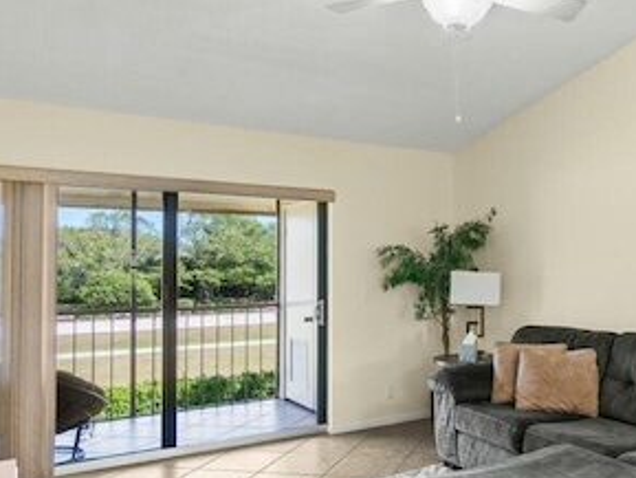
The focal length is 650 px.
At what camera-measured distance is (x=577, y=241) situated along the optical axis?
4324 millimetres

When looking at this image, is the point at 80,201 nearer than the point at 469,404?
No

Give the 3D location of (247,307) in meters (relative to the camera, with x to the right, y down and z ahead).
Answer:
(-0.51, 0.55, 5.38)

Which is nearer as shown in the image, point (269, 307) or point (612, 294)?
point (612, 294)

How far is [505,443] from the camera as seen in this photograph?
3424mm

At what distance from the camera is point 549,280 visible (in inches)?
180

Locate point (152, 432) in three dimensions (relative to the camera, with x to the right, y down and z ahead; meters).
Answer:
(-1.16, 1.44, 5.11)

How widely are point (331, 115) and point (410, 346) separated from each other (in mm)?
2049

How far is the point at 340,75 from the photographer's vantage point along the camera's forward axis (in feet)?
13.9

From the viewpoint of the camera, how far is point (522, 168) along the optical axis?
4847mm

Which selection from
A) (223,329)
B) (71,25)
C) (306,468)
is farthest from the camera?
(223,329)

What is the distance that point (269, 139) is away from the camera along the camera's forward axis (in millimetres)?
5029

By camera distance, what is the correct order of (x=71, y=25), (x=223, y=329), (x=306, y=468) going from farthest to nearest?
(x=223, y=329)
(x=306, y=468)
(x=71, y=25)

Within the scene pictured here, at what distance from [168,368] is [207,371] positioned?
87 centimetres

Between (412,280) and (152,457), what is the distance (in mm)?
2243

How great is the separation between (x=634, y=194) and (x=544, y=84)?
1.06 metres

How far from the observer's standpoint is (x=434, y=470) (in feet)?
13.4

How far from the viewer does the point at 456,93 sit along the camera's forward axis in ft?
14.8

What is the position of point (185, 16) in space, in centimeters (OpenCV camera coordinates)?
(-62, -111, 354)

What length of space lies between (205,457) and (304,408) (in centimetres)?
122

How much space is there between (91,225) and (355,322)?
2.00m

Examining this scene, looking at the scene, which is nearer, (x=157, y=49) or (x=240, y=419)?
(x=157, y=49)

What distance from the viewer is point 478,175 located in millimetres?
5370
